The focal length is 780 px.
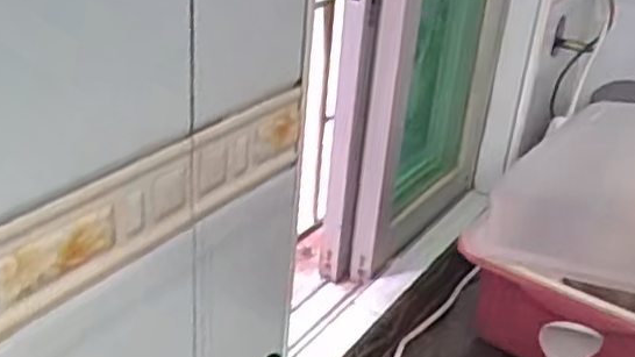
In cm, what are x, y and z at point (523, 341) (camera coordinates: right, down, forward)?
(29.4, 23.1, 108.0)

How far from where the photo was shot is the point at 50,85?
47.7 cm

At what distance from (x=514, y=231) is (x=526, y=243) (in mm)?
34

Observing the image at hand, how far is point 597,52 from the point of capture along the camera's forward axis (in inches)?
67.22

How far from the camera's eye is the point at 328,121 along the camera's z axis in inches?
52.36

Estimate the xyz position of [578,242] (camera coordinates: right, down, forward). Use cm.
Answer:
(37.9, 9.3, 110.5)

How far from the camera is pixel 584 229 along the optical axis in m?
1.092

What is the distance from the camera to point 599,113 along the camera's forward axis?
1261 millimetres

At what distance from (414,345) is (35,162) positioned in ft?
2.446

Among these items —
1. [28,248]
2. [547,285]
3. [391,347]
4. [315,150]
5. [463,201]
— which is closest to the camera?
[28,248]

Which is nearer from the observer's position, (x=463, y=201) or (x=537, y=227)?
(x=537, y=227)

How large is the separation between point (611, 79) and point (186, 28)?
5.089 ft

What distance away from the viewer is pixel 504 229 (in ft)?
3.726

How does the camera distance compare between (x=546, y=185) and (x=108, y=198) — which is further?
(x=546, y=185)

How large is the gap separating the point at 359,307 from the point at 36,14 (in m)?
0.831

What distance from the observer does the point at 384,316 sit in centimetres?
111.0

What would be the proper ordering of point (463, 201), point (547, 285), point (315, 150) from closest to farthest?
point (547, 285) < point (315, 150) < point (463, 201)

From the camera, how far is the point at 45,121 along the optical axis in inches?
19.55

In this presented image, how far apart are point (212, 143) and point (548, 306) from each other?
0.616 metres

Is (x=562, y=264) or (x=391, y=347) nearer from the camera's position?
(x=562, y=264)

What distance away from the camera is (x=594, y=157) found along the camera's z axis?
3.723 ft

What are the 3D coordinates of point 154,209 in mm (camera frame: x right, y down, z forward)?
(-116, 23, 557)

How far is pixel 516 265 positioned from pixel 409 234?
18.18 inches
